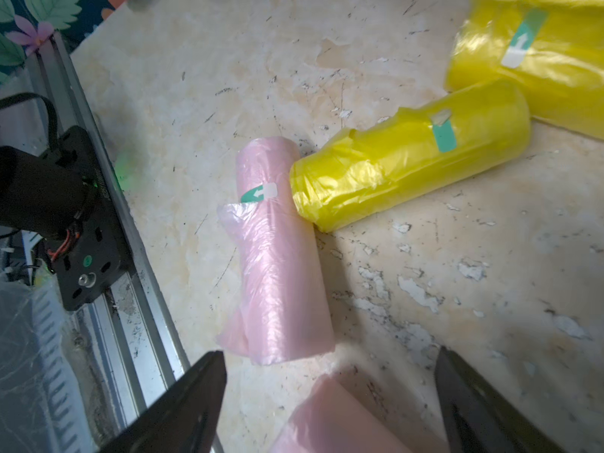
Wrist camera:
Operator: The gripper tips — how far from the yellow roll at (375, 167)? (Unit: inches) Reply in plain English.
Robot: The yellow roll at (375, 167) lies roughly 3.8 inches from the fingertips.
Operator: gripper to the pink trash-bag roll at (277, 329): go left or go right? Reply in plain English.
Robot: With respect to the fingers, the pink trash-bag roll at (277, 329) is located on the left.
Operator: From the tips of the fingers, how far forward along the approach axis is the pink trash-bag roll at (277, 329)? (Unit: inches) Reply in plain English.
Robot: Counting only the direction the gripper points, the pink trash-bag roll at (277, 329) is ahead of the jaw tips by 1.3 inches.
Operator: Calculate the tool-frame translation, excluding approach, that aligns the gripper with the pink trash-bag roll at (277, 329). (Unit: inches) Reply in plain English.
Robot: To center the pink trash-bag roll at (277, 329) on the tool axis, the gripper moves 1.0 inches to the left and 0.8 inches down.
